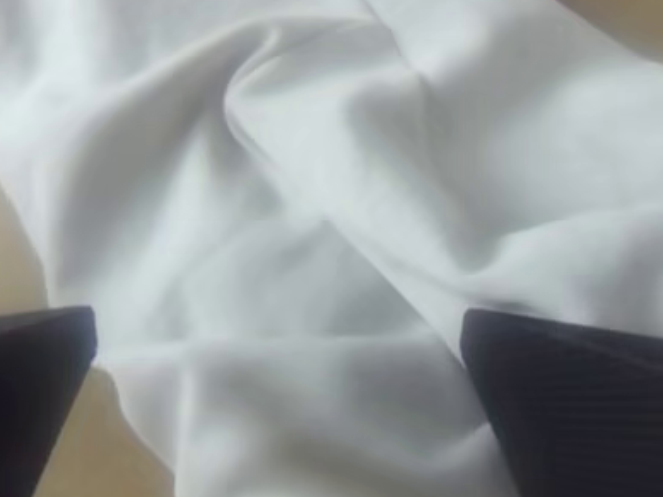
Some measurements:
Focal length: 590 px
Which one is more distant from the lens: the spot at pixel 91,26 or the spot at pixel 653,38?
spot at pixel 653,38
Depth ordering question: the spot at pixel 405,265 in front of the spot at pixel 86,489 relative to the camera?
yep
Roughly how far is the wrinkled shirt seen at 147,5 from the spot at pixel 91,26 in the actual scene, in cm? Round it.
2
The wrinkled shirt seen at 147,5 is how far from the camera, in cm? Round it.
14
Depth estimate for the spot at pixel 178,26, please. (in cm) Round it.
14
Looking at this photo, what's the depth of the spot at pixel 240,50, in cm? Round it.
14
Does the gap between the lens and the spot at pixel 583,345 exceed 10 cm?
nope
